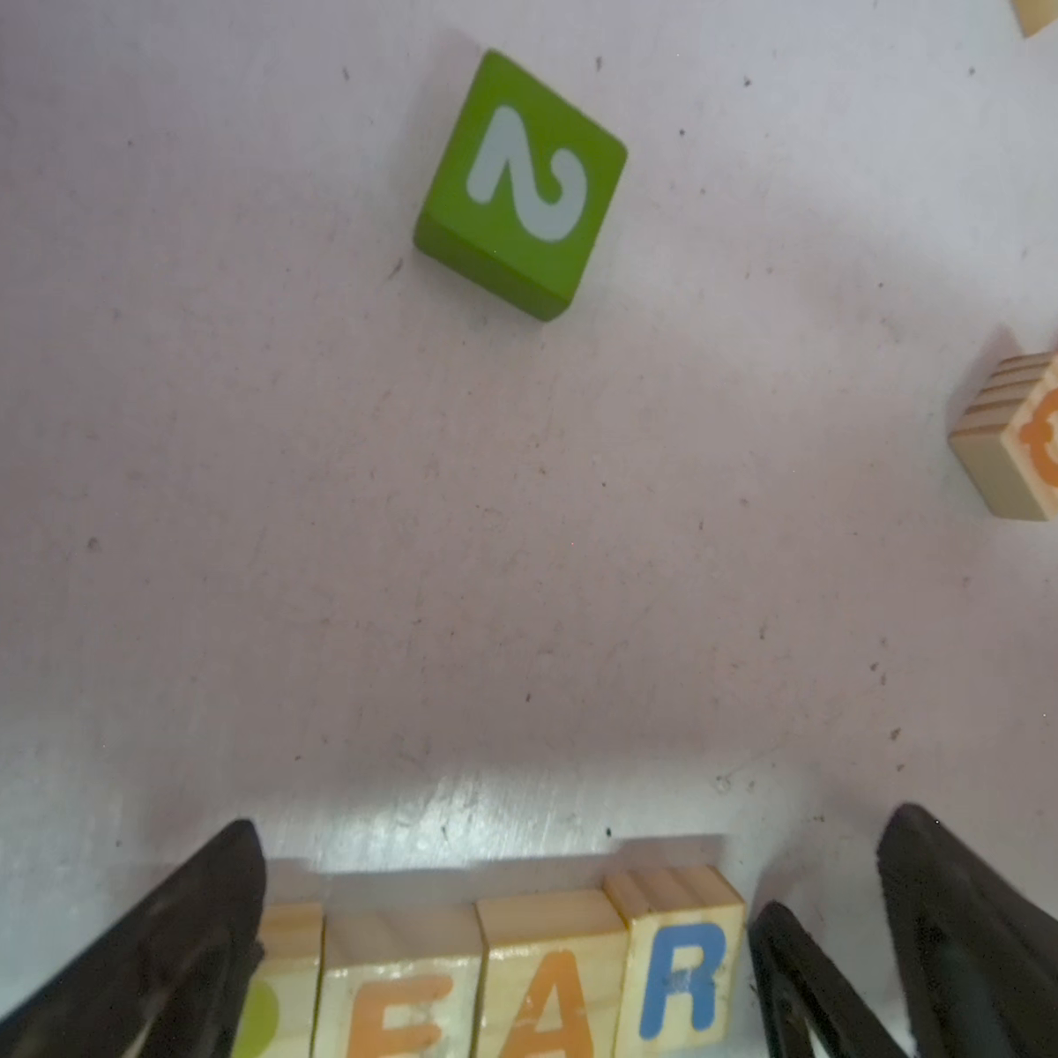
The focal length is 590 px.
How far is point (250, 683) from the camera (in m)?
0.107
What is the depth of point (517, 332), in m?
0.119
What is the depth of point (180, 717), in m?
0.104
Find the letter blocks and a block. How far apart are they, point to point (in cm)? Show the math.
Letter blocks: at (432, 935), depth ≈ 11.4 cm
Block: at (546, 935), depth ≈ 11.7 cm
Difference in the image plane ≈ 2.2 cm
Depth difference = 11.7 − 11.4 = 0.3 cm
Total distance = √(difference in the image plane² + depth difference²) = √(2.2² + 0.3²) = 2.2 cm
